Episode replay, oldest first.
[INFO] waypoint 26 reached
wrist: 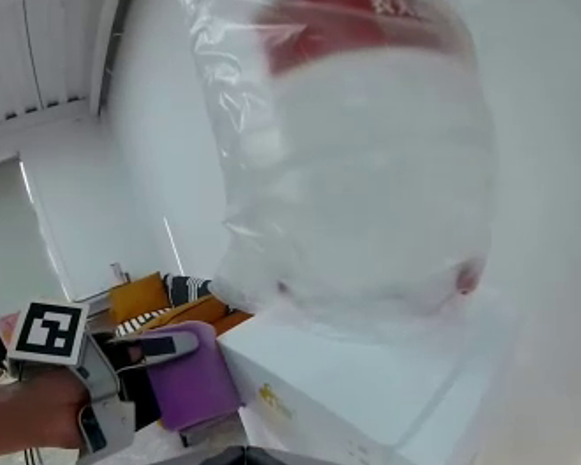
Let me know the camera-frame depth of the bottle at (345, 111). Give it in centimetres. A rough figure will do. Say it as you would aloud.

eighteen centimetres

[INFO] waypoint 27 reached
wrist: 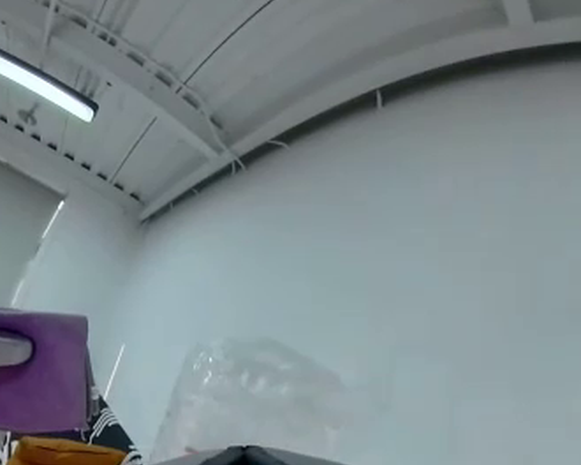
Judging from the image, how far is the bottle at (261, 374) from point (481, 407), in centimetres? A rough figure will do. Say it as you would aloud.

fifty centimetres

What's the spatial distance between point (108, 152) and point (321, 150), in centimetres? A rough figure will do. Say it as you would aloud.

two hundred thirty-two centimetres

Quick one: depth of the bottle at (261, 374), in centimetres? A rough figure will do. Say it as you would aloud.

thirty-two centimetres

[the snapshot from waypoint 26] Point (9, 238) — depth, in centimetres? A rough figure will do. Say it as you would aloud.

one hundred ninety-eight centimetres

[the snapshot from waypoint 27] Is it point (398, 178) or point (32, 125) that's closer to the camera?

point (398, 178)

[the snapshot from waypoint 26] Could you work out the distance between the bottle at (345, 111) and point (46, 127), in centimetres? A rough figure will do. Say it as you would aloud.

three hundred sixty-four centimetres

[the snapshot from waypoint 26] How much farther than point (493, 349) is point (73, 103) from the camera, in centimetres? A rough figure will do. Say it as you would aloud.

two hundred thirty-two centimetres

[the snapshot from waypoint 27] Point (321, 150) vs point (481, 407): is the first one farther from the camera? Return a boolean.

true

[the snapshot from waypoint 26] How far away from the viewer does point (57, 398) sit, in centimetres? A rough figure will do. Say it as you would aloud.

fourteen centimetres

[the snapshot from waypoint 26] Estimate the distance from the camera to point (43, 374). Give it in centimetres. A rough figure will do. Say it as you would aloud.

fourteen centimetres

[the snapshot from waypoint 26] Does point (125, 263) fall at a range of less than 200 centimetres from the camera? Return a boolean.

false

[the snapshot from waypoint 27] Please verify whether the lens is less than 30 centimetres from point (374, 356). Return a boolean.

false

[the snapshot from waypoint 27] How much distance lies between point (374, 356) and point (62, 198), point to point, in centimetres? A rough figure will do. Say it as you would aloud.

three hundred sixty-two centimetres

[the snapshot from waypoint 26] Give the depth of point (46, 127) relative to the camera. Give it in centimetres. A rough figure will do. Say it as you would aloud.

two hundred thirty-three centimetres

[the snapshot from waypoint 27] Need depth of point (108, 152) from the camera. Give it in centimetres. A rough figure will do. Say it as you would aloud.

two hundred fifty centimetres

